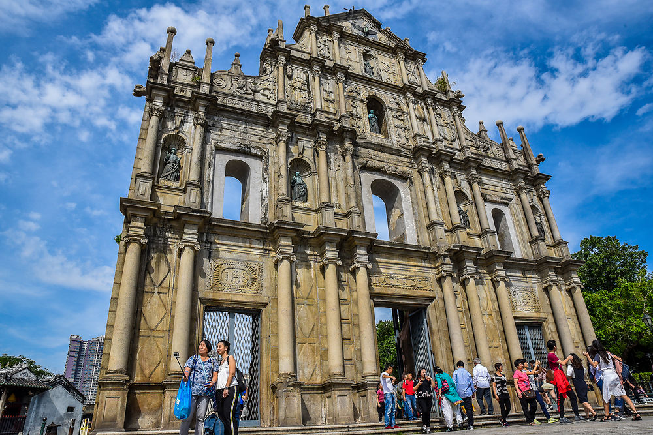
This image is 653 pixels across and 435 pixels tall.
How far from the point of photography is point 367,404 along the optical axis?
11.4 metres

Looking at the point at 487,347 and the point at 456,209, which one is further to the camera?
the point at 456,209

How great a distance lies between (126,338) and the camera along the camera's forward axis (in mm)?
10109

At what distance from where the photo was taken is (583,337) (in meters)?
16.2

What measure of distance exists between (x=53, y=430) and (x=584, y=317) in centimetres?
2834

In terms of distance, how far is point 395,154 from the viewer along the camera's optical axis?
1711 centimetres

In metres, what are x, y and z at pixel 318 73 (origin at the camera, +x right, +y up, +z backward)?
(-0.32, 5.63, -17.09)

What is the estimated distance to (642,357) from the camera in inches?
992

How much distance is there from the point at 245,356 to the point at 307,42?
41.7ft

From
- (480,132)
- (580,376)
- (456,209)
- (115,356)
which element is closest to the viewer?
(580,376)

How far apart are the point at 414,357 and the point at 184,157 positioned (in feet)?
32.8

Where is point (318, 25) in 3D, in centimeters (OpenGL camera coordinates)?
(-35, 812, -1853)

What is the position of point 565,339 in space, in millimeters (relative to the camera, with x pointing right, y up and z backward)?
(8577, -4377, -15695)

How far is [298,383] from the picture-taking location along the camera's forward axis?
10.9 meters

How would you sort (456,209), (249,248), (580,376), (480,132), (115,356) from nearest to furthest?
(580,376), (115,356), (249,248), (456,209), (480,132)

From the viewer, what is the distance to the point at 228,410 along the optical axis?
554 cm

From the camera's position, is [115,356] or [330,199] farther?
[330,199]

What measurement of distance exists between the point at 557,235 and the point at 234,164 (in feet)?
44.2

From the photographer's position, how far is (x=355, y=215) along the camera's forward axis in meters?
14.2

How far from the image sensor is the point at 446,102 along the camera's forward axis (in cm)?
1998

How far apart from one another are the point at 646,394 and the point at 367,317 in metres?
15.6

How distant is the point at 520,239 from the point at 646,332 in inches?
464

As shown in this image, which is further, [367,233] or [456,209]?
[456,209]
